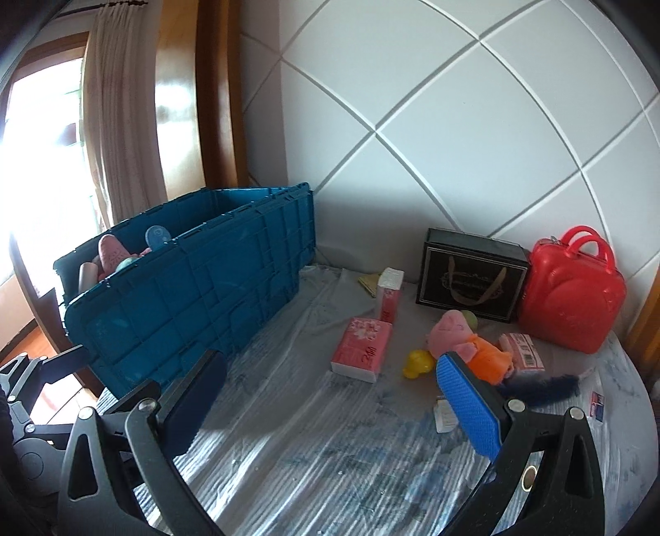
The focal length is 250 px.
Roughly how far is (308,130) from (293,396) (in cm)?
70.7

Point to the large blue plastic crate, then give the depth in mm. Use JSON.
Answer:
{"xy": [198, 297], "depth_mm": 340}

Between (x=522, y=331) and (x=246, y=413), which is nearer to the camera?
(x=246, y=413)

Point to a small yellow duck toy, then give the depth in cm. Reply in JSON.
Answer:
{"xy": [419, 363], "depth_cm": 42.7}

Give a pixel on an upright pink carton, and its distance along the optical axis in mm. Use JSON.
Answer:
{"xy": [390, 295], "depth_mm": 527}

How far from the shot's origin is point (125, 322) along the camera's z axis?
23.4cm

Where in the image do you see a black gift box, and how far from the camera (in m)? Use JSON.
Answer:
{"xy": [470, 274], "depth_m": 0.539}

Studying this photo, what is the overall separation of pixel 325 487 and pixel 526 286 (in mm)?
594

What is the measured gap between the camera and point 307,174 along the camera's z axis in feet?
2.458

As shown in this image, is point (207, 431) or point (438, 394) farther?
point (438, 394)

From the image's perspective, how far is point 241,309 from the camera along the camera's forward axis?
1.414 feet

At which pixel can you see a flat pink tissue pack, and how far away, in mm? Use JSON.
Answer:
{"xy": [363, 349], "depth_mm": 451}

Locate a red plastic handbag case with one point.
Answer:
(571, 291)

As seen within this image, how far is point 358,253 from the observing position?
2.645 feet

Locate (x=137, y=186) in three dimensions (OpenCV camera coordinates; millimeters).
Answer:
(-1187, -566, 1161)

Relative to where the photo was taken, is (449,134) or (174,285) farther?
(449,134)

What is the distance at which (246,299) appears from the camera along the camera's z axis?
44.0 cm

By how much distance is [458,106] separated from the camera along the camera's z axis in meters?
0.464

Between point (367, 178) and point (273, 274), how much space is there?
39.3 cm

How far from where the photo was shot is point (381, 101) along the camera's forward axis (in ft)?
1.789

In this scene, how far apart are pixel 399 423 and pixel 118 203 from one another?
1.628 metres

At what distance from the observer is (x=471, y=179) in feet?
1.794

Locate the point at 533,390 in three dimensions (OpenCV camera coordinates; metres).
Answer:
(0.393, 0.216, 0.333)
